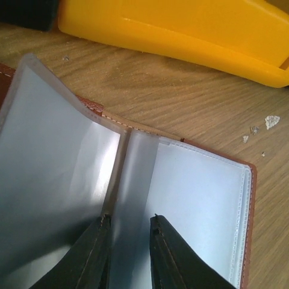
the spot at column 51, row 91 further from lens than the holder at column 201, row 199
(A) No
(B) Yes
A
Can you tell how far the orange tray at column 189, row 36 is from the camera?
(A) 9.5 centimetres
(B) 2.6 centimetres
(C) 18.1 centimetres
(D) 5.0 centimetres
A
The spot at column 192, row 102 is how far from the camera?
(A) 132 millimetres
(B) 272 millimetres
A
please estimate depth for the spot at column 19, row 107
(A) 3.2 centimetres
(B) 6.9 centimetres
B
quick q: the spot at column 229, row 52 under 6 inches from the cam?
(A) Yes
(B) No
A
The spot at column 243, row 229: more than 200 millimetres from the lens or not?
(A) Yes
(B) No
B
